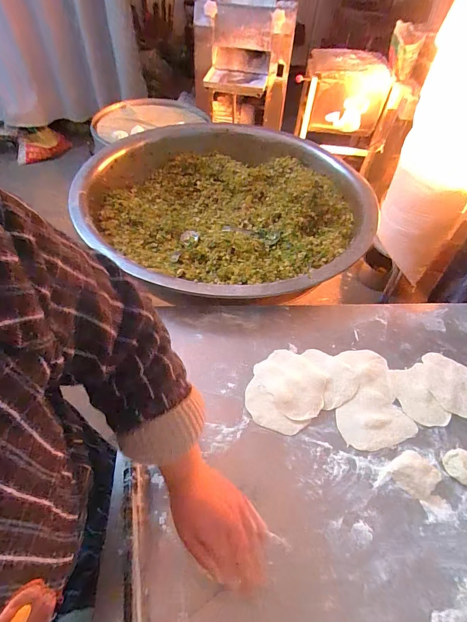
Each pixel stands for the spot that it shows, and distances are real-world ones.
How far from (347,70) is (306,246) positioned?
1.73 meters

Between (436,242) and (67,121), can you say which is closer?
(436,242)

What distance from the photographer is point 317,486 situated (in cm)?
45.8

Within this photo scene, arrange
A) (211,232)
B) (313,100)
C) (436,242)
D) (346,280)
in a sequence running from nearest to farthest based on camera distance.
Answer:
(211,232) < (436,242) < (346,280) < (313,100)

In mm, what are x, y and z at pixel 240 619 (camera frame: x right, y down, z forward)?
(7, 349, 370)

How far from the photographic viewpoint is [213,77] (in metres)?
1.88

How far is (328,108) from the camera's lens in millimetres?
2084

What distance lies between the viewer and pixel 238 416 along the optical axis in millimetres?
509

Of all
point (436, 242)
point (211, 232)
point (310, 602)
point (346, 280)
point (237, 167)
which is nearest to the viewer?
point (310, 602)

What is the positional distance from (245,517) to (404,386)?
13.86 inches

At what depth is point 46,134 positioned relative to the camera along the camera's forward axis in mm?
2312

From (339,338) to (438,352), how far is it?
0.19 m

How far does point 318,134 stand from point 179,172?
1709mm

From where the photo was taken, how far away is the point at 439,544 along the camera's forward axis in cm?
42.5

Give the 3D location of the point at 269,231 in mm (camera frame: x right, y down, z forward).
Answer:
(98, -216, 893)

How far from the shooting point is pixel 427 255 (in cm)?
151.0

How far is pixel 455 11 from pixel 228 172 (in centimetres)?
170.2

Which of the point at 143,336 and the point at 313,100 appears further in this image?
the point at 313,100

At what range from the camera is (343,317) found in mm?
637

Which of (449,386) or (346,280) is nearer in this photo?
(449,386)

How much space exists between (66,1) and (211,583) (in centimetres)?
283.4

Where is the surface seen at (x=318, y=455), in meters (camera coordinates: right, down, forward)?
(0.125, 0.214, 0.483)

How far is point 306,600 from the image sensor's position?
38.1 cm
